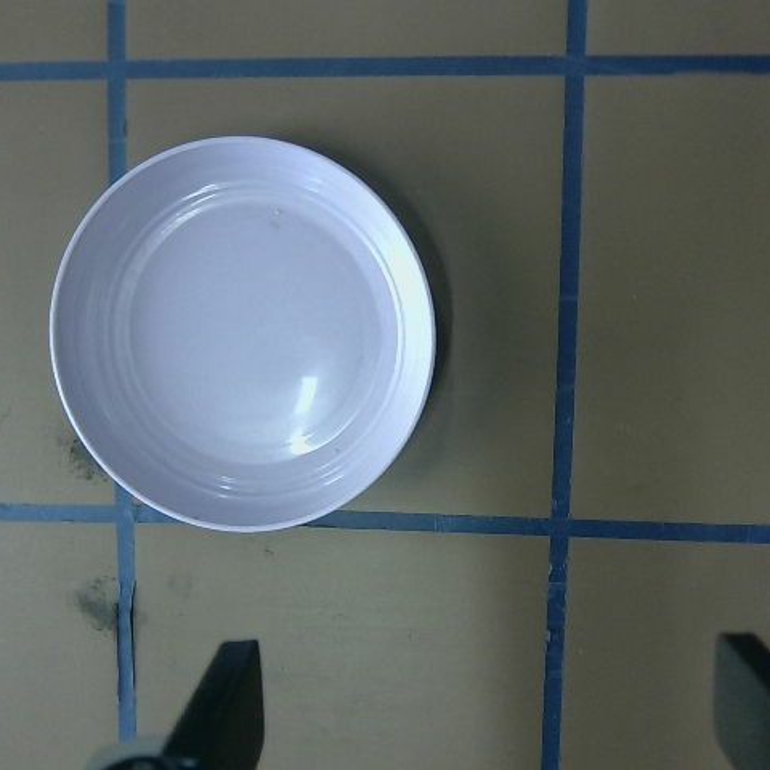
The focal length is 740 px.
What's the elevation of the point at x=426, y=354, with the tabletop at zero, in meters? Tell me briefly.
Its height is 0.022 m.

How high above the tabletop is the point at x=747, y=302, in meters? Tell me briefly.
Its height is 0.000 m.

